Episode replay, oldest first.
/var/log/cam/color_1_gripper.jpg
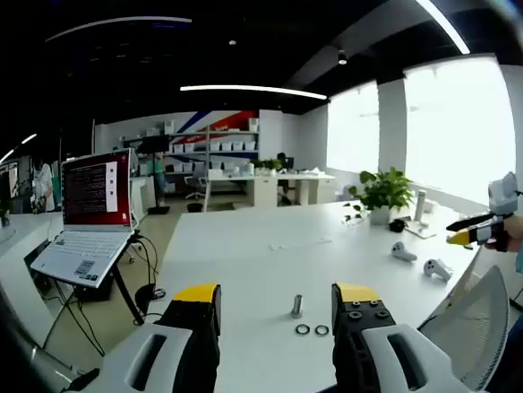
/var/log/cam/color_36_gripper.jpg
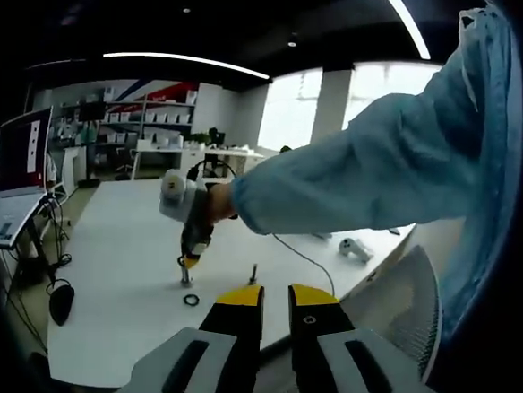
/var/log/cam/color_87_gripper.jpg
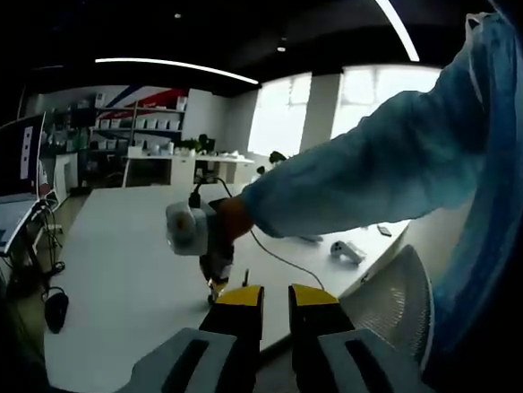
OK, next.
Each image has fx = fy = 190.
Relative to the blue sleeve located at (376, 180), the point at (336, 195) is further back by 2.5 centimetres.
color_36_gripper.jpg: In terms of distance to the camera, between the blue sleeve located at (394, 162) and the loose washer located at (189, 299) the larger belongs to the loose washer.
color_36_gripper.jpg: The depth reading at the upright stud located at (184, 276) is 38.8 centimetres.
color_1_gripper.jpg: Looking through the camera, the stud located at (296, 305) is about 40.2 centimetres away.
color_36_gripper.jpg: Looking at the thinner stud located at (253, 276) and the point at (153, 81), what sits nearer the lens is the thinner stud located at (253, 276).
